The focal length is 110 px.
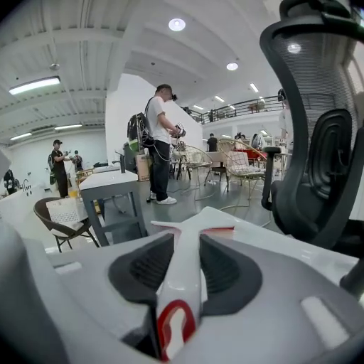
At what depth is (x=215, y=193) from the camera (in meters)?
1.672

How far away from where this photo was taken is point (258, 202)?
1257 millimetres

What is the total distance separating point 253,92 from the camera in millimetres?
3849

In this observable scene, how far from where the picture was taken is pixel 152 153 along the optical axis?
1.233m

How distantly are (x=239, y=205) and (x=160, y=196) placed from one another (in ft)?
3.338

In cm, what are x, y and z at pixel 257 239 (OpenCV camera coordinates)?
(13.0, 10.1, 14.7)

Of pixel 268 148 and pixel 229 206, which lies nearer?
pixel 268 148

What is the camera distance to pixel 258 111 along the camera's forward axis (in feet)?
13.977

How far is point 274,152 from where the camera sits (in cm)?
35.7

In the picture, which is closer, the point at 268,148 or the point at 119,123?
the point at 268,148

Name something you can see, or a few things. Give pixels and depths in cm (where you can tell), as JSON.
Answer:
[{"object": "squeegee", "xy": [181, 284]}, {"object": "white table", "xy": [264, 245], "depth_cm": 13.3}, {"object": "crosswise blade", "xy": [196, 225], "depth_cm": 20.9}]

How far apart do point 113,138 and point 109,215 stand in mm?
2263

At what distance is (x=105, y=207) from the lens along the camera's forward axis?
0.984 metres

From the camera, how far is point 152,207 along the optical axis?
1325 mm

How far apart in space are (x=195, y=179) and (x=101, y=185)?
7.167 feet

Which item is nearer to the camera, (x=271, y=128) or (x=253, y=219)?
(x=253, y=219)

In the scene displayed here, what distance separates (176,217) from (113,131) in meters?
2.586

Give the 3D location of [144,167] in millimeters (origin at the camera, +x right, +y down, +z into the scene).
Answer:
(-970, -377, 2693)
